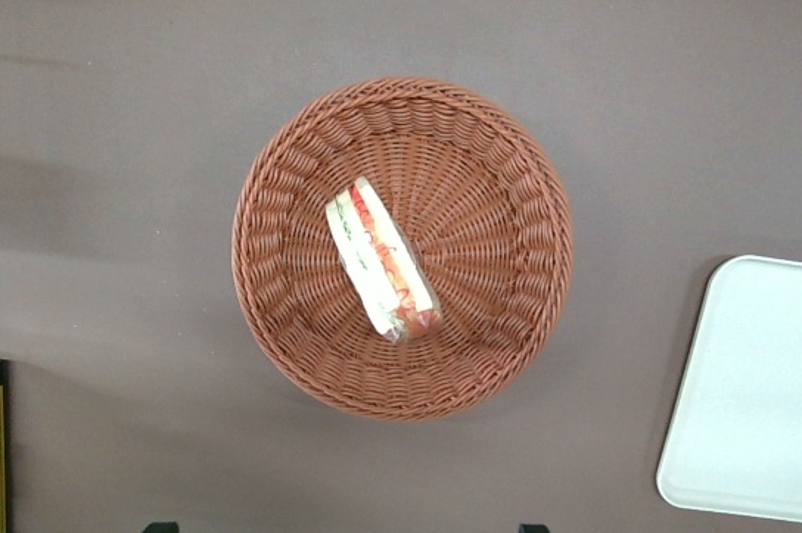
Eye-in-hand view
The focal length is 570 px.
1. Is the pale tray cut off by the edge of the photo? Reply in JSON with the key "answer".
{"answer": "yes"}
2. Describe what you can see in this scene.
A brown woven basket sits on a plain grey-brown surface, with a wrapped item that looks like a sandwich inside it. A pale tray is partly visible at the right edge. Small dark tips show at the bottom of the view.
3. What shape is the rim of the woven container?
The rim is round.
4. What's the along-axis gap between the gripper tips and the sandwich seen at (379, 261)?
30.5cm
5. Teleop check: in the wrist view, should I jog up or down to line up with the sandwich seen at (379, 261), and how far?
7.2cm up
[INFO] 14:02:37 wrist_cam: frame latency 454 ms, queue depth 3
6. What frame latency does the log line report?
The log line reports a frame latency of 454 ms.
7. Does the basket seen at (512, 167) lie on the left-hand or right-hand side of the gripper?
right
